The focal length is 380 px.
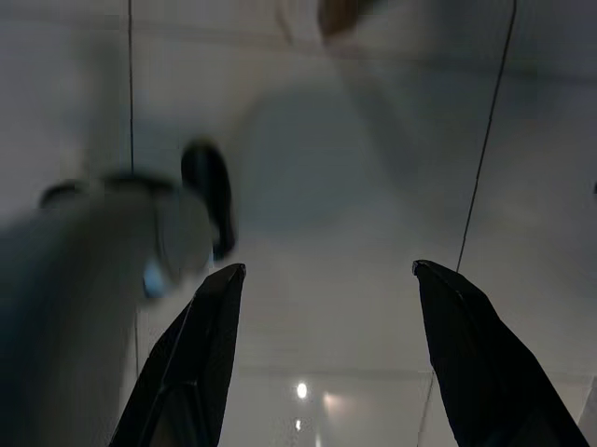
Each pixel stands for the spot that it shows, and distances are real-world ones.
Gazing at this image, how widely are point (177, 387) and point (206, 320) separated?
0.052 feet

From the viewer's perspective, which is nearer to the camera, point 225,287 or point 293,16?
point 225,287

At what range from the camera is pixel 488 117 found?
23.25 inches

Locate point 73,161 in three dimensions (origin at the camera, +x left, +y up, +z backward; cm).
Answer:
(33.0, 8.4, -55.1)

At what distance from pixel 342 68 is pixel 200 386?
54.0cm

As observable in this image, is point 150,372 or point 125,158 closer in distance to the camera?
point 150,372

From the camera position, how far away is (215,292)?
87 mm

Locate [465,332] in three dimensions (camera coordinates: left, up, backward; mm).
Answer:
(-35, -24, -80)

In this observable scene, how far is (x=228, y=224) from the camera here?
0.590m

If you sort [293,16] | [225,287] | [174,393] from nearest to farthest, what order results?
[174,393] → [225,287] → [293,16]

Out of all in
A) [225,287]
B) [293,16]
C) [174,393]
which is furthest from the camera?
[293,16]

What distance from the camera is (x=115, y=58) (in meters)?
0.524

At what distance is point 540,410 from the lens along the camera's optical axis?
6.4cm

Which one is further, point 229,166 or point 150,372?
point 229,166

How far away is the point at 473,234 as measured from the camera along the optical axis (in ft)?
2.098

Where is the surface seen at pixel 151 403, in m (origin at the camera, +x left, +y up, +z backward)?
(0.025, -0.031, -0.063)

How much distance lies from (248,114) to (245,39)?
10.1 centimetres

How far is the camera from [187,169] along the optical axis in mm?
565

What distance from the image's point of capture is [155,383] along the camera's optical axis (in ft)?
0.219

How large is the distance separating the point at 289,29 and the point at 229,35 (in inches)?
3.33

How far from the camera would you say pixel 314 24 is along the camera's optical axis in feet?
1.714

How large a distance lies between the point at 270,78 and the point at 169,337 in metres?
0.517

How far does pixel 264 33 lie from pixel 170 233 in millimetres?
369
